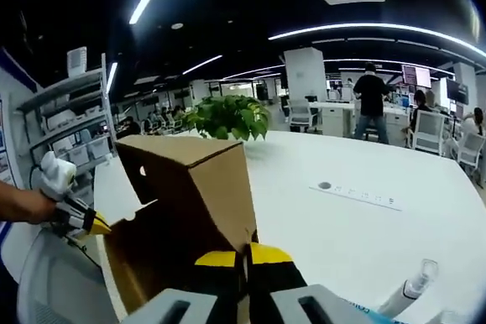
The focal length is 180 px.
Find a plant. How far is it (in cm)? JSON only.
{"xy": [240, 116], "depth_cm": 69.3}
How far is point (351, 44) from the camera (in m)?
3.711
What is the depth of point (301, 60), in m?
4.637
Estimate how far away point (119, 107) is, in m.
5.213
